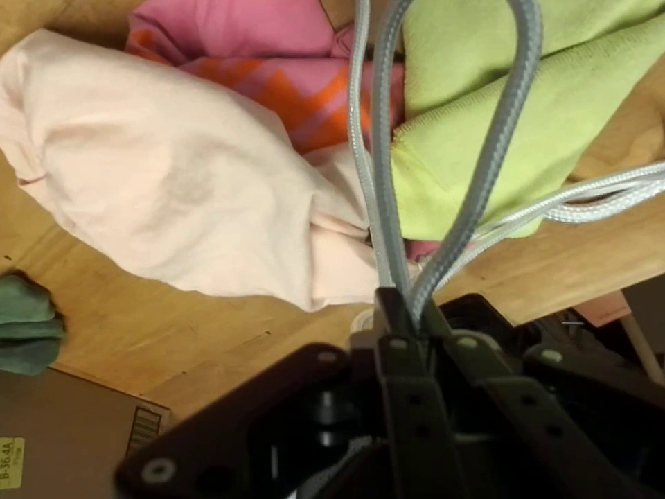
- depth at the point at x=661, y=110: 32.9cm
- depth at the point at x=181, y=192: 27.8cm
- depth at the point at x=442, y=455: 8.2cm
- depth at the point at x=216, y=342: 53.3cm
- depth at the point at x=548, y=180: 32.8cm
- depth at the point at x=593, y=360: 12.2cm
